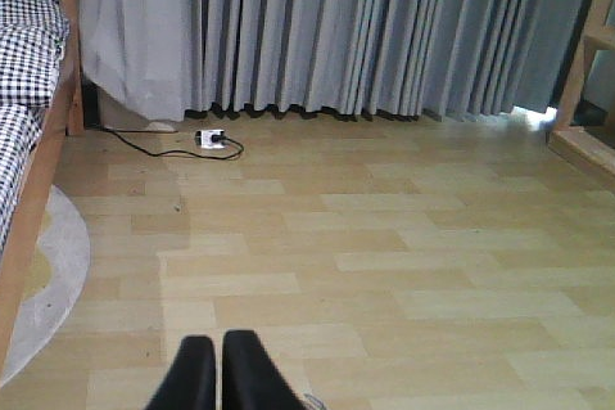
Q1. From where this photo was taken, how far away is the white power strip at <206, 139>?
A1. I'd say 2539 millimetres.

